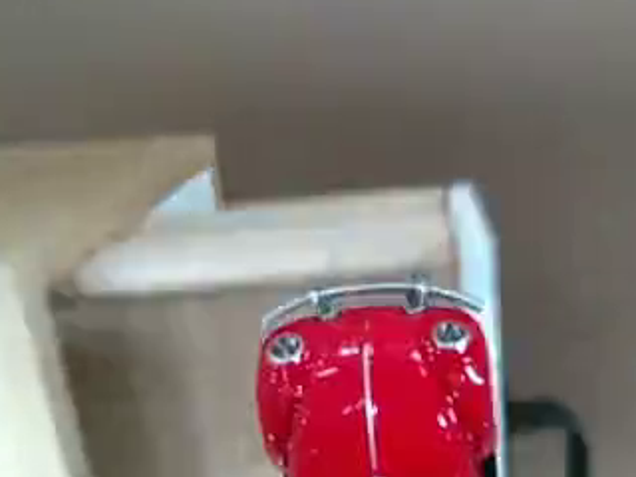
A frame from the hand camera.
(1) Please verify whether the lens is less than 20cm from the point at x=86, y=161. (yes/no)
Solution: No
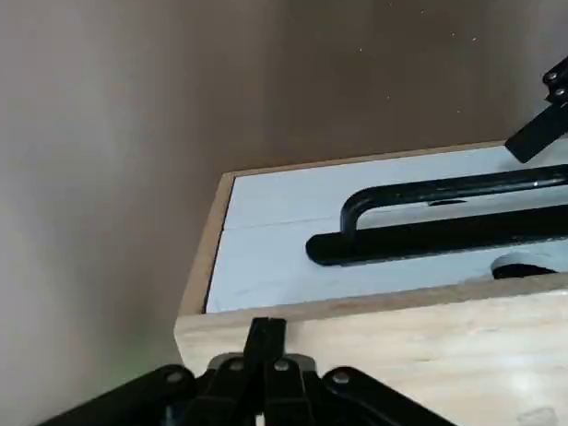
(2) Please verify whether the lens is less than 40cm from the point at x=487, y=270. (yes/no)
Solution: Yes
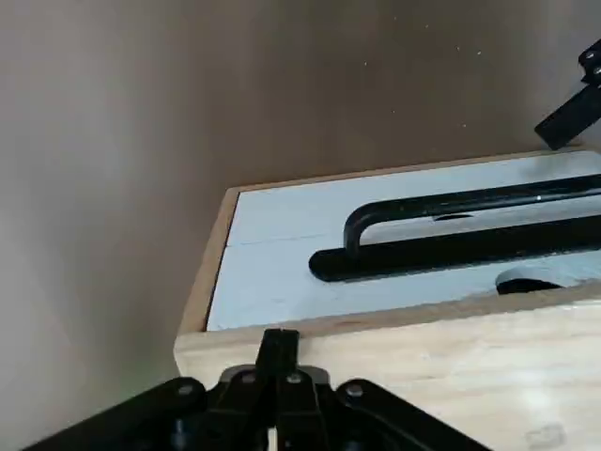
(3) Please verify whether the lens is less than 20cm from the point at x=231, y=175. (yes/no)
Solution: No
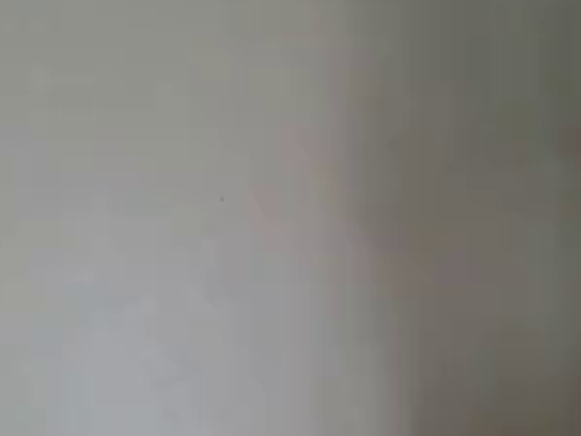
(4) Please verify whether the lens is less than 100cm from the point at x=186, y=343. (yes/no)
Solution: Yes
